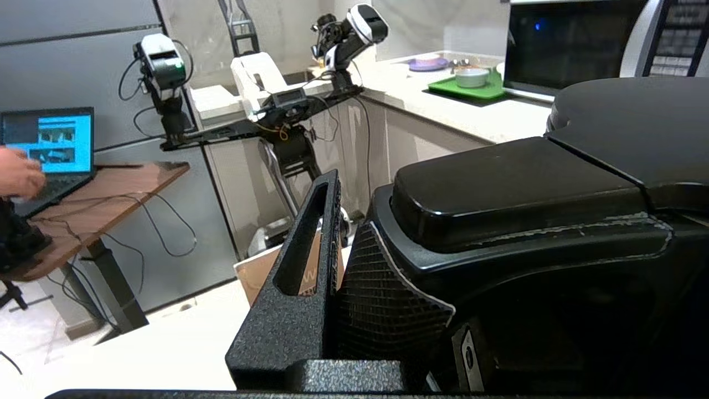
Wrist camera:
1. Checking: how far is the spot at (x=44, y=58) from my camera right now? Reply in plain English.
I'd say 1175mm.
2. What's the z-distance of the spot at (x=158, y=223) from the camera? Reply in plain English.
Approximately 1588mm.
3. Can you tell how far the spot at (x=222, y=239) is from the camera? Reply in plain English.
The spot at (x=222, y=239) sits about 1805mm away.
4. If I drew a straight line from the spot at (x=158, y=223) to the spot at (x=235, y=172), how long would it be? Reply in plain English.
405mm or so.
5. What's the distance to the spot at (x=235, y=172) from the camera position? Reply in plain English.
1723mm, roughly.
